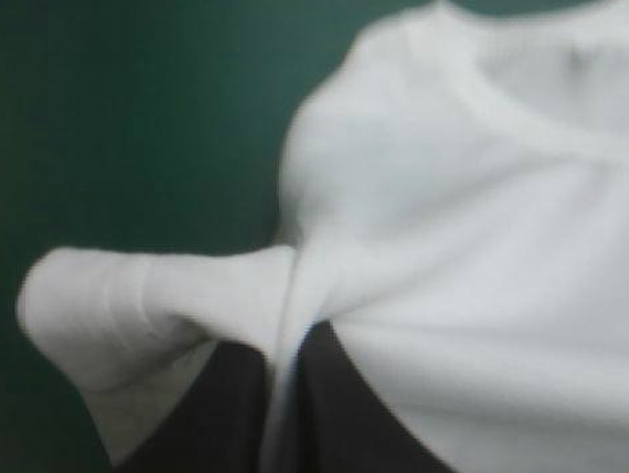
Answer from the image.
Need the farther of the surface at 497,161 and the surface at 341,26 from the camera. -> The surface at 341,26.
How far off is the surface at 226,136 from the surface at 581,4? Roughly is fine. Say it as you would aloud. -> Two hundred twenty-seven millimetres.
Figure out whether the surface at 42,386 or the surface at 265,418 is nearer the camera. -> The surface at 265,418.
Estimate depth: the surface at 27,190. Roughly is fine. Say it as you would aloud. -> Three hundred forty-two millimetres.
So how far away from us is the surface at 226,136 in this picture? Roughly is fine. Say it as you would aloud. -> Three hundred fifty-eight millimetres.
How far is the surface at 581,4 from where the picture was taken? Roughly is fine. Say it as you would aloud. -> Three hundred ninety-seven millimetres.
